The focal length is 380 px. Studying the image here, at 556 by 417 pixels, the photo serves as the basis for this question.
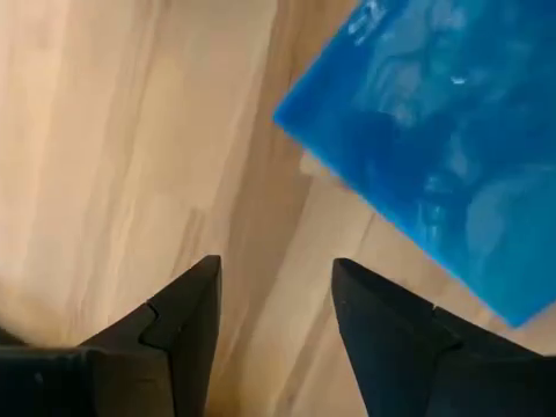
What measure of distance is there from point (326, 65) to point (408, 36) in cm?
4.3

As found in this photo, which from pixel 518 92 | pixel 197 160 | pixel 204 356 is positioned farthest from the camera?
pixel 197 160

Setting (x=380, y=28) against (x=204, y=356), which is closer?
(x=204, y=356)

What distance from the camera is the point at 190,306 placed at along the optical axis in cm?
7.2

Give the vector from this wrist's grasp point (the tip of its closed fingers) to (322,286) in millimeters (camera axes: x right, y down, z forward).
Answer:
(26, 29, 128)

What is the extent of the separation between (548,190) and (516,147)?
0.027 m

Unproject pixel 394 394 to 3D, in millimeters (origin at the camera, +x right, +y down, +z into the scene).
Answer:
(22, 36, 74)

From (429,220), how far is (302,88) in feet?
0.331

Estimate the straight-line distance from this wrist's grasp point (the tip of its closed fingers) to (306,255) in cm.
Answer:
12.8

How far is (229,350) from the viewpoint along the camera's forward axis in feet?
0.847

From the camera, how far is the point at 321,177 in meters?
0.226

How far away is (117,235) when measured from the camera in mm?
260

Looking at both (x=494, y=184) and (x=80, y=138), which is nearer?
(x=494, y=184)

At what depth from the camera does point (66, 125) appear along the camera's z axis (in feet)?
0.826

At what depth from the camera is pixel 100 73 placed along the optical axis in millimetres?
240

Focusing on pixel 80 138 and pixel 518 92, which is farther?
pixel 80 138

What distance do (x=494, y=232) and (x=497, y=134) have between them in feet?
0.165

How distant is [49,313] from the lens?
28.3 cm

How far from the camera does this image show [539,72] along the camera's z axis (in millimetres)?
192

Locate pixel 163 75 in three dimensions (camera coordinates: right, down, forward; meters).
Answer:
(-0.072, -0.084, 0.233)

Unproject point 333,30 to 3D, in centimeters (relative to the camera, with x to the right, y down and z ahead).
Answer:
(3.0, -9.8, 21.0)

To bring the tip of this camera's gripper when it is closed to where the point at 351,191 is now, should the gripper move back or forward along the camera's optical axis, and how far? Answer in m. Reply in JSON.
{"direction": "forward", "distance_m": 0.115}

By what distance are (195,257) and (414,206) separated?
0.463ft

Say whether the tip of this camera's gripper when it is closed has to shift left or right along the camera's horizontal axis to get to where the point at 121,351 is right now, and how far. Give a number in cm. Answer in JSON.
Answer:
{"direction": "left", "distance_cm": 2.5}

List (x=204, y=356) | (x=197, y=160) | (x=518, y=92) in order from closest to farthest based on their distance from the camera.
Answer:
(x=204, y=356) → (x=518, y=92) → (x=197, y=160)

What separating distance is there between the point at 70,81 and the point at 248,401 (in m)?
0.255

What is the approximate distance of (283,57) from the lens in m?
0.218
